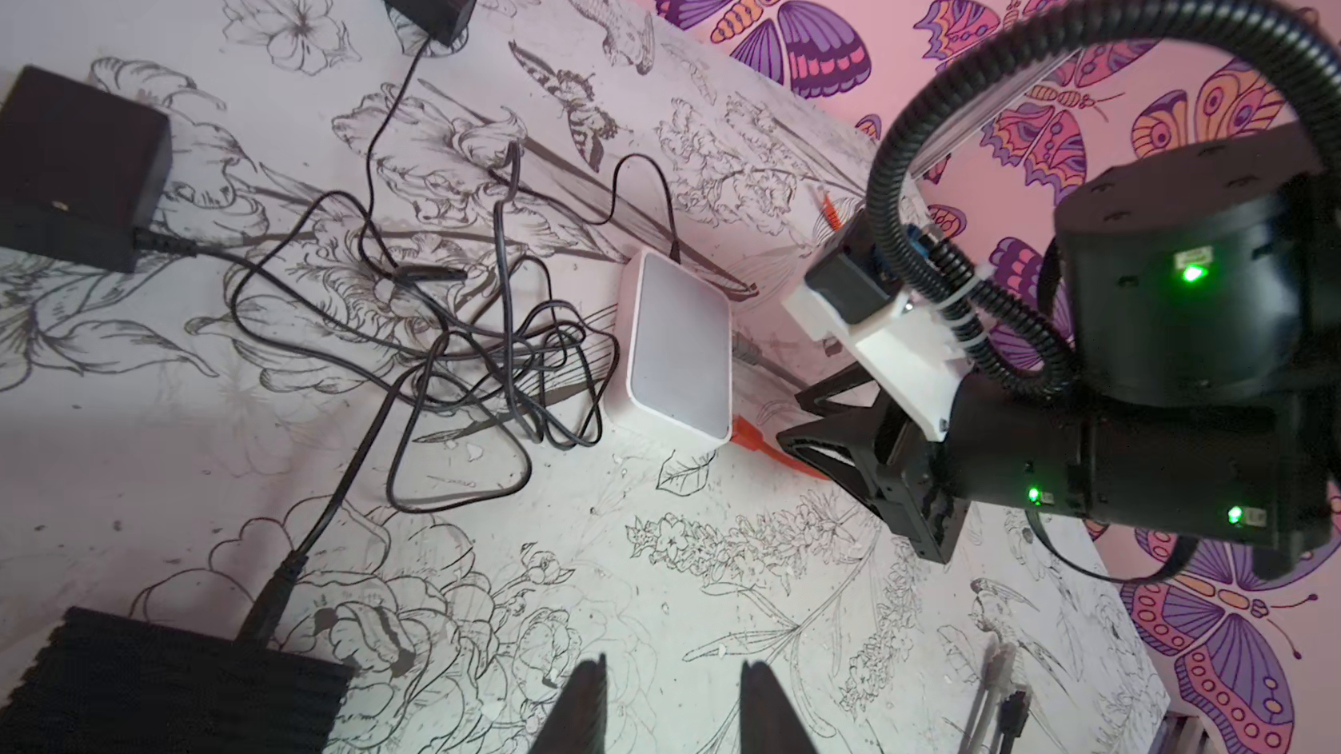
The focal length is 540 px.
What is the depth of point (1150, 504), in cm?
19.4
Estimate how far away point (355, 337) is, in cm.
21.9
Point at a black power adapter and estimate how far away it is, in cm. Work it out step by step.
Position in the image: (61, 165)
Opposite edges: (37, 253), (95, 88)
Span in pixels = sqrt((95 - 37)^2 + (253 - 88)^2) = 175 px
Real span: about 5.3 cm
Depth = focal length * real span / span in pixels = 540 * 5.3 / 175 = 16.4 cm
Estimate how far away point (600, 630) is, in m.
0.231
